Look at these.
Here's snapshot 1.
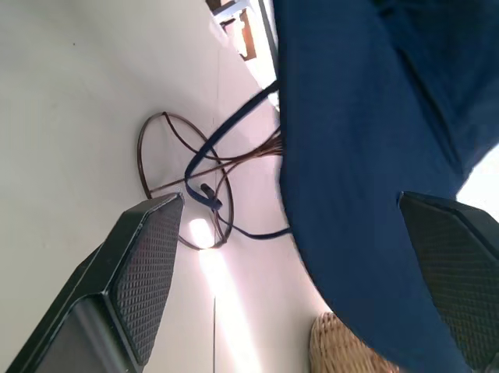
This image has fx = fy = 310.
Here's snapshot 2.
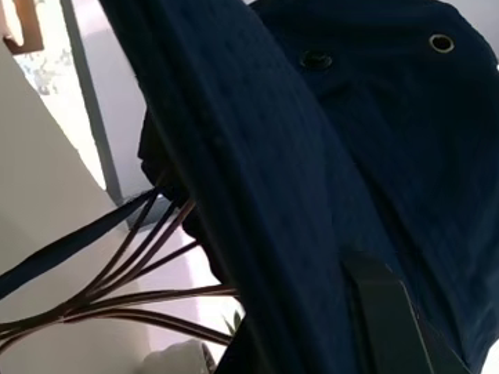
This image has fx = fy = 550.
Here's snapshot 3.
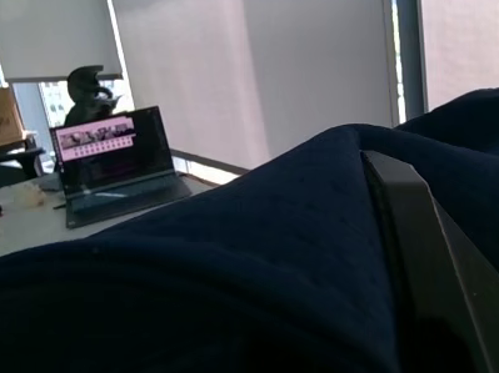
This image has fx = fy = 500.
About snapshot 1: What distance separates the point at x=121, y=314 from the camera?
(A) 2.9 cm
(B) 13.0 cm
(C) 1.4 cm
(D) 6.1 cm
(D)
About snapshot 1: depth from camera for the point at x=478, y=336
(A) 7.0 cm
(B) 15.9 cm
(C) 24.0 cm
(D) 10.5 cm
(A)
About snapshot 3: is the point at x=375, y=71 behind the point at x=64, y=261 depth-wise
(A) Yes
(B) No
(A)
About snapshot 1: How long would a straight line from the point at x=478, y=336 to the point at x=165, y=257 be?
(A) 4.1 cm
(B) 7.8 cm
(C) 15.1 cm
(B)
